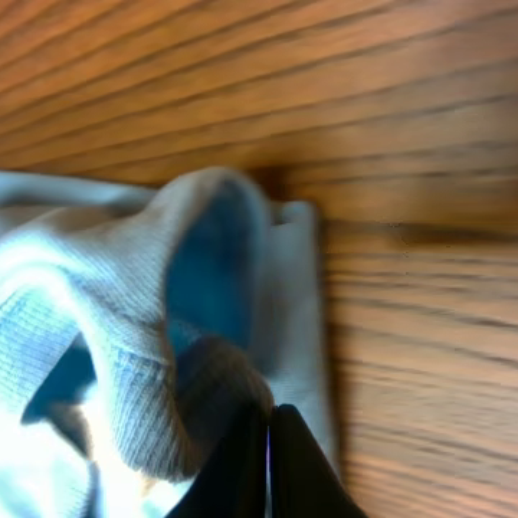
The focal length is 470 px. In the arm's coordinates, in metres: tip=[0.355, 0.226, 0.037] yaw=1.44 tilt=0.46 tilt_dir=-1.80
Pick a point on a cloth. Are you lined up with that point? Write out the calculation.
Cloth: pixel (108, 301)
Spot straight below the gripper: (338, 326)
Gap right in the image ≈ -0.041 m
Gap up in the image ≈ 0.019 m
Image right, in the arm's axes = (cos(yaw), sin(yaw)) = (cos(1.44), sin(1.44)) = (0.130, 0.991)
Image up, in the arm's axes = (-sin(yaw), cos(yaw)) = (-0.991, 0.130)
Move = gap right × image right + gap up × image up = -0.041 × (0.130, 0.991) + 0.019 × (-0.991, 0.130) = (-0.024, -0.038) m
Target = tip + move = (0.355, 0.226) + (-0.024, -0.038) = (0.331, 0.188) m
Distance to move = √((-0.024)² + (-0.038)²) = 0.045 m
Lined up (within 0.02 m)? 0.045 ≥ 0.02, so no
